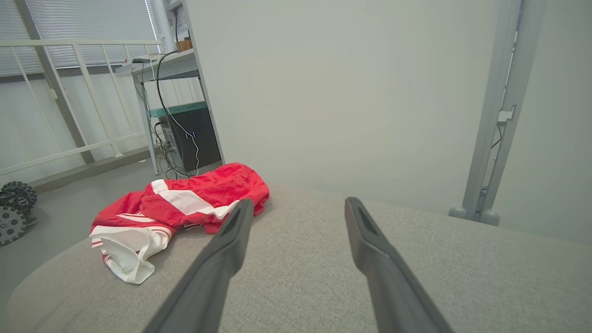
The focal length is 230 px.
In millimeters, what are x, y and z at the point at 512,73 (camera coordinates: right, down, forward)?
(458, -195, 459)

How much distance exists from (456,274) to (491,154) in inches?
16.58

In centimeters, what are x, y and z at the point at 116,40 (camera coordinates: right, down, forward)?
(-147.3, -103.7, 182.7)

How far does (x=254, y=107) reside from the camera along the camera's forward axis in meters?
0.879

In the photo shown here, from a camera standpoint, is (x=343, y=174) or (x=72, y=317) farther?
(x=343, y=174)

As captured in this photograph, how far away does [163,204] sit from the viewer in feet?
1.217

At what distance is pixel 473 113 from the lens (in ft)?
1.684

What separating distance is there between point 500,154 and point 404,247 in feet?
1.382

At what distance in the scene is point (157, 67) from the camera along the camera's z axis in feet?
3.489

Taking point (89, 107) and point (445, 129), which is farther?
point (89, 107)

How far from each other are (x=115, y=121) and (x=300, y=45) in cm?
199.9

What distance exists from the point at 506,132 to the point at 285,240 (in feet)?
1.801

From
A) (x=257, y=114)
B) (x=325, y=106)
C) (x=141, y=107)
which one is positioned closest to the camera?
(x=325, y=106)

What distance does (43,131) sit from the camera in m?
1.673

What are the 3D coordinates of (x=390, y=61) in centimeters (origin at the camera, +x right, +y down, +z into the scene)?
(24.0, -26.2, 56.9)

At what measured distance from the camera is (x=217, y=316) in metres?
0.066

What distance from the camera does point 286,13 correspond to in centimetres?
67.0

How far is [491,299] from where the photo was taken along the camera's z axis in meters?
0.220

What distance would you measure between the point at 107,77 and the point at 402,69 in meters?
2.294

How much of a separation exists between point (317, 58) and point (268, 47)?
18.4 centimetres

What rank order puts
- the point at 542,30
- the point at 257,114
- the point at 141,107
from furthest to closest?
the point at 141,107 → the point at 257,114 → the point at 542,30

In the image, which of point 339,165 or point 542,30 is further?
point 339,165

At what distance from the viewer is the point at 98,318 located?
0.252m
